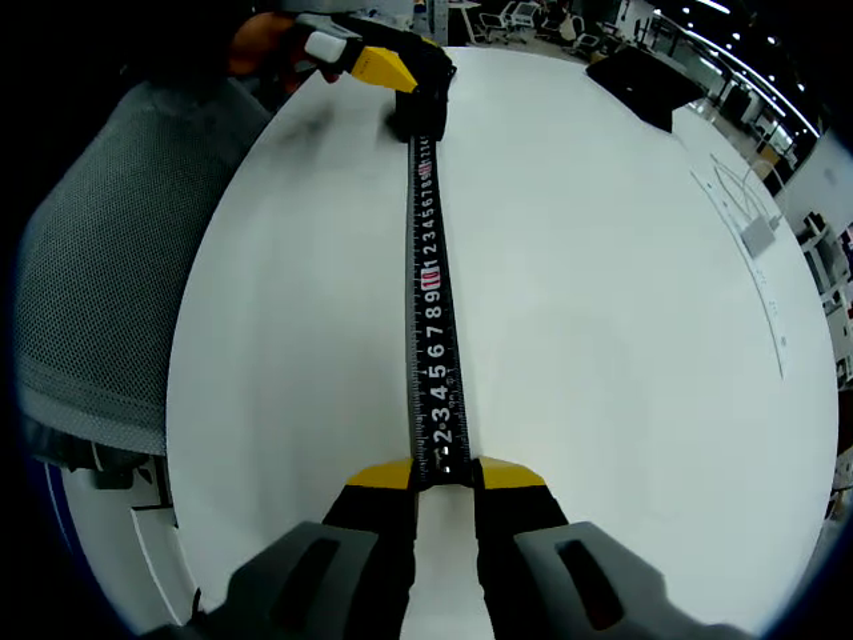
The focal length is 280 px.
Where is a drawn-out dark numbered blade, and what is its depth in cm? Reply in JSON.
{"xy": [436, 399], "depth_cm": 12.2}
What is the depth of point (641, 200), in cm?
18.9
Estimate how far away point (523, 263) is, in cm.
16.2
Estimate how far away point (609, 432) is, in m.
0.125
